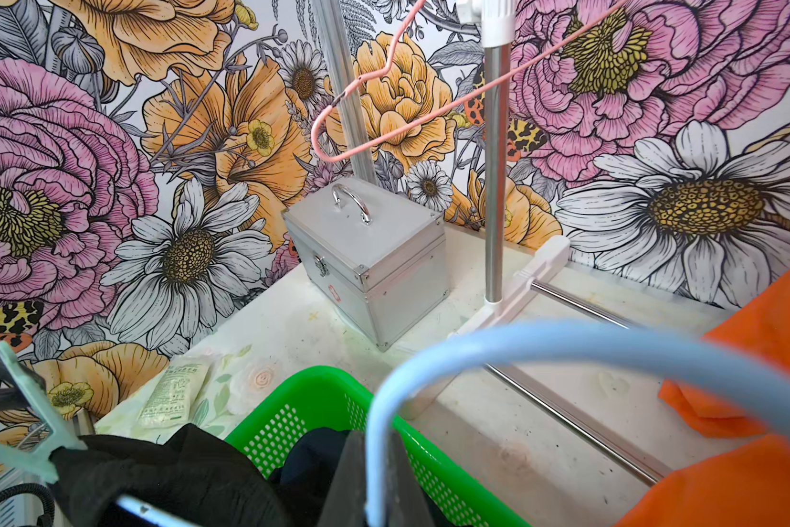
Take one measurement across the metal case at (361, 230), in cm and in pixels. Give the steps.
Real size ≈ 28.0 cm
Endpoints: (323, 187), (431, 309)
Size in the image = √((431 - 323)² + (309 - 187)²) = 163 px
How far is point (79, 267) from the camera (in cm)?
49.6
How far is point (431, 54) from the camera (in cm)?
55.9
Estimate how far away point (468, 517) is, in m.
0.291
